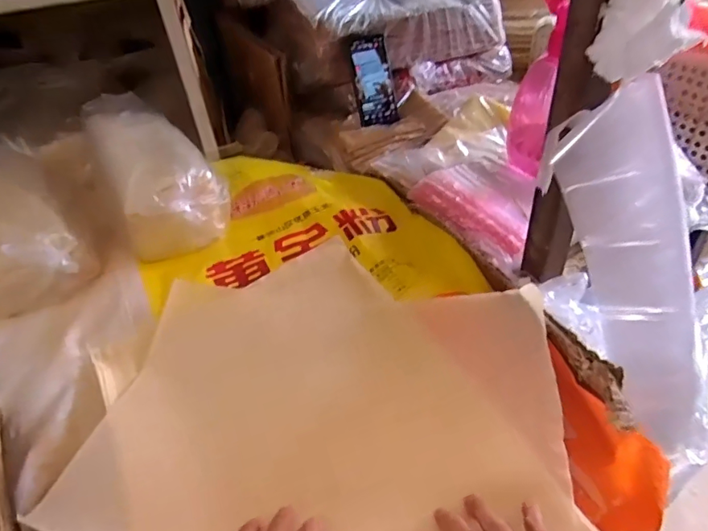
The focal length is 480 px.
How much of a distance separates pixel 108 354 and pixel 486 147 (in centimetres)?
63.9

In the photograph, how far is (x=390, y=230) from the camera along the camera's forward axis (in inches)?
27.94

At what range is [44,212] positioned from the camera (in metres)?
0.637

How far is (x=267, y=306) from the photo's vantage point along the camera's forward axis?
2.020 ft

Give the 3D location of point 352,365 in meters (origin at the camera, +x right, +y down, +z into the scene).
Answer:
(-0.001, 0.114, 0.551)

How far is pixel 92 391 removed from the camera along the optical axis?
1.778ft

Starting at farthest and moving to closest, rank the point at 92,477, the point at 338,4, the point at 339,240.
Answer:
1. the point at 338,4
2. the point at 339,240
3. the point at 92,477

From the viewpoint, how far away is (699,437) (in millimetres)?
505

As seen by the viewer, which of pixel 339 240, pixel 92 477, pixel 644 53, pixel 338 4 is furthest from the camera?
pixel 338 4

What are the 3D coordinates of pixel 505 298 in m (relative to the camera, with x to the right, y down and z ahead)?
(0.163, 0.036, 0.515)

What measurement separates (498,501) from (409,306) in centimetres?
22.6

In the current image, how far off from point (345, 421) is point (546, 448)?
0.650 ft

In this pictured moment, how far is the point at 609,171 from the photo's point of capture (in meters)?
0.412

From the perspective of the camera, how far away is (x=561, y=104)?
447 millimetres

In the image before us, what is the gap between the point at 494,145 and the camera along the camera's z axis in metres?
0.823

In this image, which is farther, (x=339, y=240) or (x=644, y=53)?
(x=339, y=240)

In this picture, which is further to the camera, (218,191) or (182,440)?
(218,191)

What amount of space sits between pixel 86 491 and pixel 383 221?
18.99 inches

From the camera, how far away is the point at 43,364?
57.5cm

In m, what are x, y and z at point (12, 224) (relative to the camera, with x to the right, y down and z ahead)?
(-0.424, -0.052, 0.606)

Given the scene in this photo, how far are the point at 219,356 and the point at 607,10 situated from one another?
1.657 ft

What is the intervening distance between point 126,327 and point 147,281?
0.263ft

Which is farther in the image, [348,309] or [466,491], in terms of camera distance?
[348,309]
